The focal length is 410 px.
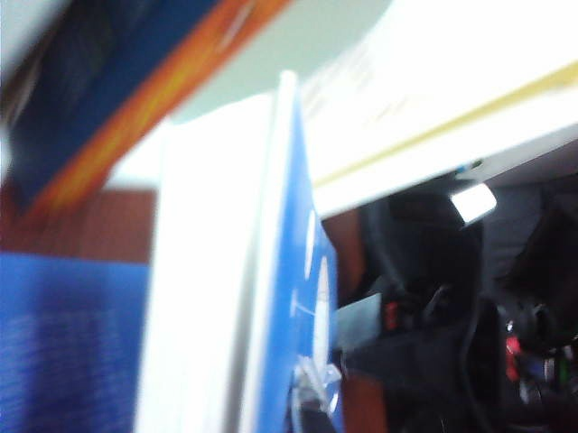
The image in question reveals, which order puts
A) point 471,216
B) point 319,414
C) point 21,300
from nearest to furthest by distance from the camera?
point 319,414
point 21,300
point 471,216

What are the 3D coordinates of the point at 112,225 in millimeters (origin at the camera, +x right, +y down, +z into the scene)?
(-92, 4, 205)

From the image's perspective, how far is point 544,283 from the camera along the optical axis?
270 millimetres

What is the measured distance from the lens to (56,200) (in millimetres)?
182

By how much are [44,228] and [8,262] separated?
20 millimetres

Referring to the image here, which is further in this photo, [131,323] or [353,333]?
[353,333]

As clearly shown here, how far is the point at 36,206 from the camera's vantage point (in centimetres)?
17.9

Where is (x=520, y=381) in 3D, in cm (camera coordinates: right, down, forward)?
(11.2, 8.2, 20.6)

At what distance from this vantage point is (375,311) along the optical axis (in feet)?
0.986

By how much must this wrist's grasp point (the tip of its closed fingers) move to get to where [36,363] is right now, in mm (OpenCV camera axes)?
(-93, 20, 66)

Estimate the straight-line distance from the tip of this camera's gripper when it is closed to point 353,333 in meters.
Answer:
0.205

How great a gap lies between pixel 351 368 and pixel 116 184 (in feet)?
0.502

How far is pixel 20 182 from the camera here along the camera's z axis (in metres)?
0.180

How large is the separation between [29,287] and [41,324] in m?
0.016

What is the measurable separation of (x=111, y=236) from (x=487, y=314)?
189 millimetres

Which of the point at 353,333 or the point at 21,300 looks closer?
the point at 21,300

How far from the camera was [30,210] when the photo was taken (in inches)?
7.01

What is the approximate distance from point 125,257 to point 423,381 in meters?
0.160

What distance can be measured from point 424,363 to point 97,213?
0.177 metres

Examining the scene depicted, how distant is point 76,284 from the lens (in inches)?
7.24

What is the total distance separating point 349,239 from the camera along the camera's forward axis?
0.416 metres

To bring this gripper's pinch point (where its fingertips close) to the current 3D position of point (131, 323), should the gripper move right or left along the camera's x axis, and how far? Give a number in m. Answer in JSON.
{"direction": "left", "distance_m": 0.070}

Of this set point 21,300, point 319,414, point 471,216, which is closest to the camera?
point 319,414

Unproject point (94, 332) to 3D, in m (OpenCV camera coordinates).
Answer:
(-0.090, 0.051, 0.183)

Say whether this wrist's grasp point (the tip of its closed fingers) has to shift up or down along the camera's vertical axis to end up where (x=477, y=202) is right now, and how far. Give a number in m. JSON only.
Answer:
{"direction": "up", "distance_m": 0.047}

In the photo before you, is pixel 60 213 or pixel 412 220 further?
pixel 412 220

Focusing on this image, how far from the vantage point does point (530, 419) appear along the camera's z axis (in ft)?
0.677
